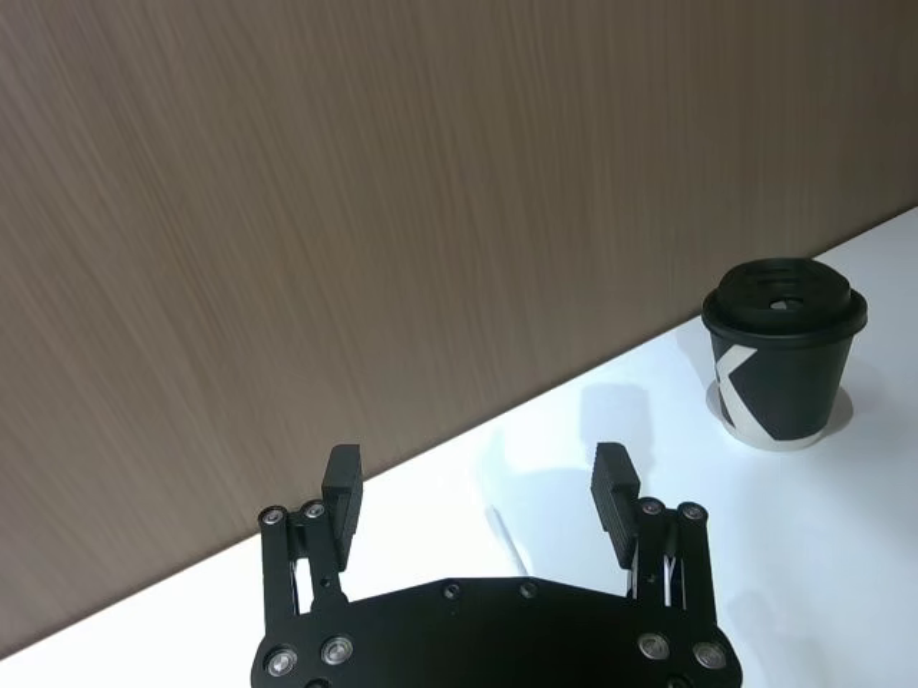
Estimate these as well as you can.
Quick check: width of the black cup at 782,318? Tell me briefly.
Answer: Around 8.7 centimetres, I'd say.
